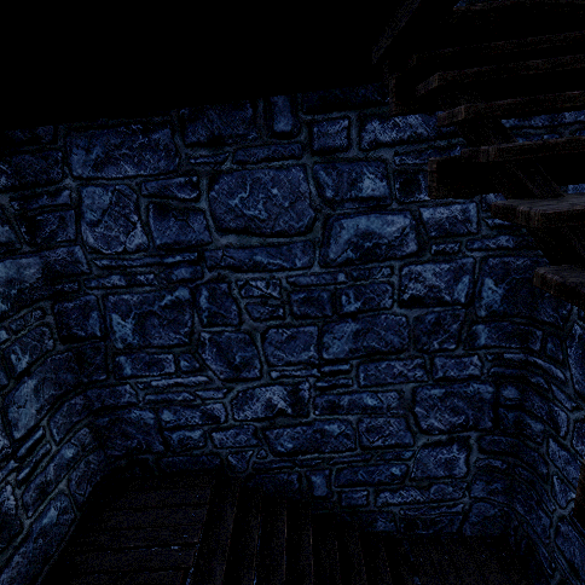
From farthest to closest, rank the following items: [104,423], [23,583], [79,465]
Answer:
[104,423] > [79,465] > [23,583]

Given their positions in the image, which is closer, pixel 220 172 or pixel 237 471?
pixel 220 172

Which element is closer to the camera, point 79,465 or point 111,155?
point 111,155

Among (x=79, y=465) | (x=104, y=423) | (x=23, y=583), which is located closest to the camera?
(x=23, y=583)

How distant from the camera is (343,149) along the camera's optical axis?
430cm

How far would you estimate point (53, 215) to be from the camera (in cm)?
452

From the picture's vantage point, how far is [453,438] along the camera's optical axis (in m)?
5.43

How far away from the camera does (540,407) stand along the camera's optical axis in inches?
191

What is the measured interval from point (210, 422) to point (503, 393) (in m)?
4.00

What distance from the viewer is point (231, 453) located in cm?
556

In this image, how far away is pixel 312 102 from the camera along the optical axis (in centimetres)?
417

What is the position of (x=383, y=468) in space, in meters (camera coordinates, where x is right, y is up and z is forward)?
(1.34, -2.59, 5.61)

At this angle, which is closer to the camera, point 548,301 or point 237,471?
point 548,301

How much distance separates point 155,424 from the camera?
542 centimetres

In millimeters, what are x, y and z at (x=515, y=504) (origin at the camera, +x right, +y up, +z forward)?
(3219, -3067, 5530)

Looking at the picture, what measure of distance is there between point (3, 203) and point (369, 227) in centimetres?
406

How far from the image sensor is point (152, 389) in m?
5.24

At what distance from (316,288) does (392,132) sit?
191 cm

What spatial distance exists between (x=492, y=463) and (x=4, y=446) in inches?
242

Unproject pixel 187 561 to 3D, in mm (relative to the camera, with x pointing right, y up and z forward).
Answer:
(-1175, -3028, 4204)

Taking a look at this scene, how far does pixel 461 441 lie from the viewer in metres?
5.45

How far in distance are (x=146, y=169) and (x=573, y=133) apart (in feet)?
14.5

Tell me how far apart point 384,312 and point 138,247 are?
3.13 meters
